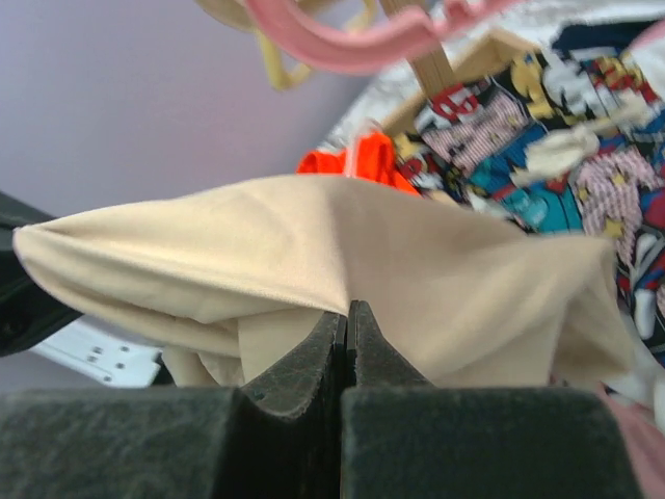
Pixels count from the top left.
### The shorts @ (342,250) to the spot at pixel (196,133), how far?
Estimated: 62.4 centimeters.

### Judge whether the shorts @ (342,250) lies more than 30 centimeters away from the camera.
no

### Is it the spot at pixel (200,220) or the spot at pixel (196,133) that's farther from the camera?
The farther one is the spot at pixel (196,133).

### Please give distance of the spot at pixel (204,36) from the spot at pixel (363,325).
It's about 66.6 centimeters.

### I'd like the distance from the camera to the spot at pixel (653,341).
27.0 centimeters from the camera.

